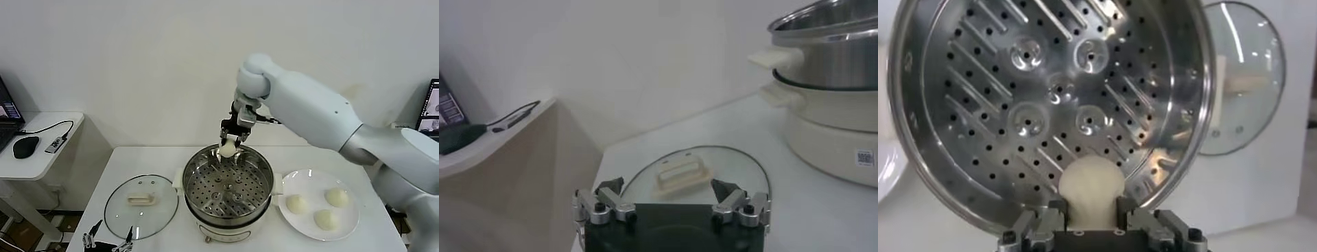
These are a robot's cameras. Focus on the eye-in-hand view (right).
Can you estimate how far pixel <1037, 122> is from pixel <1132, 56> in m? Reply in plain English.

Best guess: 0.14 m.

Judge whether pixel <1065, 65> lies more than 0.43 m away from the camera. (yes/no)

No.

What's the camera depth reading for the steamer seen at <975, 106> in m? Reply in plain English.

About 0.30 m from the camera.

For this image, determine the depth of pixel <1265, 56>. [m] Reply in plain English.

Approximately 0.59 m.

What's the front-to-back distance from pixel <1037, 122> to pixel <1297, 51>, relative to the camera in m? Reply in plain English.

Roughly 0.28 m.

how far away is pixel <1132, 56> from the camera in this shot
[m] Reply in plain English.

Around 0.34 m.

What is the true 3D distance from the steamer seen at <975, 106> to pixel <977, 133> in m? Reply in plain English.

Best guess: 0.03 m.

Tell me the distance from the viewpoint to pixel <1263, 60>. [m] Reply in plain English.

Estimated at 0.58 m.

